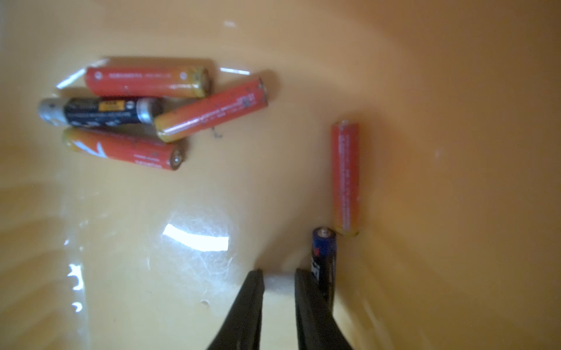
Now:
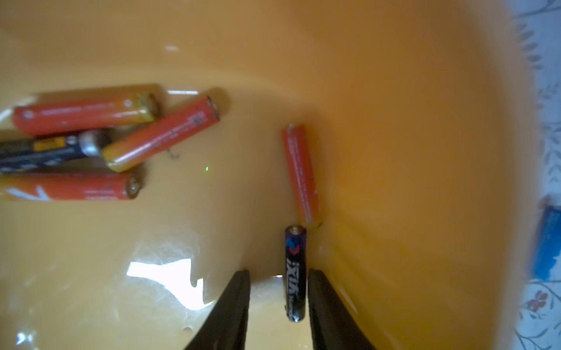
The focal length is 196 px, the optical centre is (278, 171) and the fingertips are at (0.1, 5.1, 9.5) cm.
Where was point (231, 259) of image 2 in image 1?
[256, 247]
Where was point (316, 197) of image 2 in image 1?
[358, 204]
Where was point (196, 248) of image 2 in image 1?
[224, 229]
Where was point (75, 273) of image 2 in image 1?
[118, 226]
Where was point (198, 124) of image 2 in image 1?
[246, 106]
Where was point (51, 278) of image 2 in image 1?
[99, 225]
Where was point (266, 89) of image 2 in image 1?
[321, 78]
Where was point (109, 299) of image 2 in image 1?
[143, 256]
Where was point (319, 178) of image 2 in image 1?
[364, 184]
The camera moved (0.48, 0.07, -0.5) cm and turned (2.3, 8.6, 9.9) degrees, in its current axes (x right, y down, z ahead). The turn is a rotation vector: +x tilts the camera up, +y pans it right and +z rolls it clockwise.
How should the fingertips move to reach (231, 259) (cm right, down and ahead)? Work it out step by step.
Same point in image 1: (256, 247)
Lens distortion: small
With the camera's turn undone = (256, 247) rotated by (-2.3, -8.6, -9.9) degrees = (240, 263)
Parallax in x = 240 - 231 = 9 px, too small to triangulate
Depth ~ 9.7 cm
Right of the camera ~ -2.3 cm
Down from the camera ~ 4.1 cm
From the fingertips = (right, down, depth) - fingertips = (-2.3, 4.1, 9.7) - (0.1, 5.1, 9.5) = (-2.4, -1.0, 0.2) cm
Would closing now pinch that exact spot? maybe
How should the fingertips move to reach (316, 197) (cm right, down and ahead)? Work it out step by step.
Same point in image 1: (358, 204)
Lens distortion: small
With the camera's turn undone = (358, 204) rotated by (-2.3, -8.6, -9.9) degrees = (331, 199)
Parallax in x = 331 - 316 = 15 px
Pixels from centre = 331 - 278 = 53 px
Depth = (focal length * move right - pixels from centre * move ahead) / parallax = (196 * 0.48 - 53 * (-0.5)) / 15 = (94.08 - (-26.5)) / 15 = 120.58 / 15 = 8.0 cm
Right of the camera = (x - centre x) * depth / focal length = (316 - 278) * 8.0 / 196 = 1.6 cm
Down from the camera = (y - centre y) * depth / focal length = (197 - 171) * 8.0 / 196 = 1.1 cm
From the fingertips = (right, down, depth) - fingertips = (1.6, 1.1, 8.0) - (0.1, 5.1, 9.5) = (1.5, -4.0, -1.5) cm
Would closing now pinch that exact spot? no
